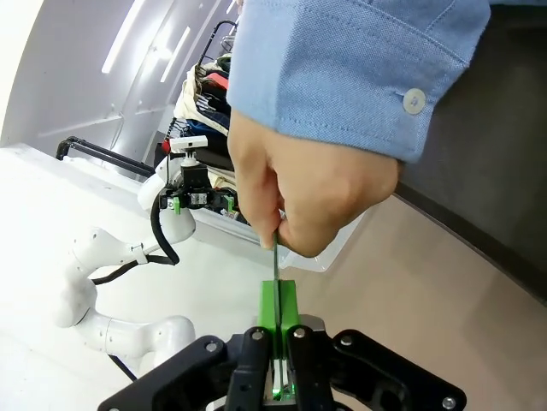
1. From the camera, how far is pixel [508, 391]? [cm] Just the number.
19
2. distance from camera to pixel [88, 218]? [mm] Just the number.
1662
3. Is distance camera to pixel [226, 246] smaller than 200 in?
yes
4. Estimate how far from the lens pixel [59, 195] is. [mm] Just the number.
1597
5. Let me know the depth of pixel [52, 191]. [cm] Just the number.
158
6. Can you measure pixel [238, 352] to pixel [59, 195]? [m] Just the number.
2.00
